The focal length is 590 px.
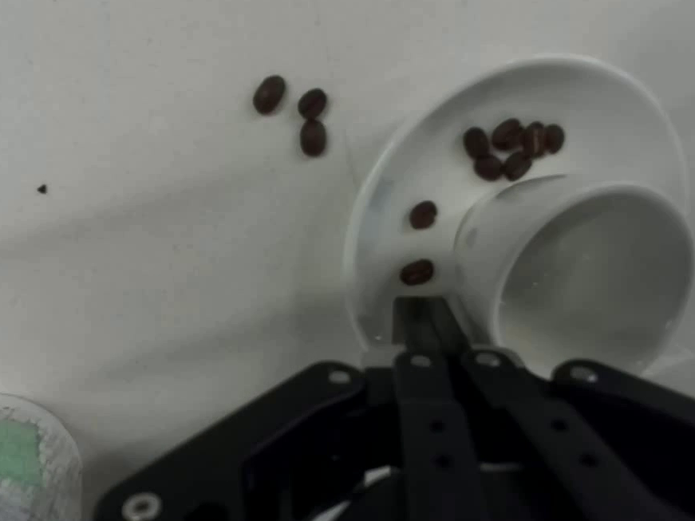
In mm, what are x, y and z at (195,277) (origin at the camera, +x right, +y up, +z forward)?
(-49, -5, 185)

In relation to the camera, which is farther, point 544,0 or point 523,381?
point 544,0

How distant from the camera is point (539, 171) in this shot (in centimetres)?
20.3

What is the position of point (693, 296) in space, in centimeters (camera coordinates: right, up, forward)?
(14.0, -1.5, 24.6)

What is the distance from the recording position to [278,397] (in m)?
0.11

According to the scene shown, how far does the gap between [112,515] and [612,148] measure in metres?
0.19

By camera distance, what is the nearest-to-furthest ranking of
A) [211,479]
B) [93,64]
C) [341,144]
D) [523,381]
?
[211,479] < [523,381] < [93,64] < [341,144]

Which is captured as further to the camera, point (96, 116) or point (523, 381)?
point (96, 116)

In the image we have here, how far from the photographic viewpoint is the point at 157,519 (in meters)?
0.08

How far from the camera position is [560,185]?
18.7 centimetres

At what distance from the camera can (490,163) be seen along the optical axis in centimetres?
19.4

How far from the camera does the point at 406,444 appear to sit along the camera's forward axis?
0.304ft

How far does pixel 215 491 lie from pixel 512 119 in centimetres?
15.0

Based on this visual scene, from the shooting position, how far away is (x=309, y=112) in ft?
0.57

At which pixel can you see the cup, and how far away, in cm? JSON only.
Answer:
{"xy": [594, 274], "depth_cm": 20.5}

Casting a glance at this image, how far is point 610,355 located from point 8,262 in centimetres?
19.2

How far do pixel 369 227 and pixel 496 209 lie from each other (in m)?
0.04

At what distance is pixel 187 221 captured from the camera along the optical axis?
0.18m
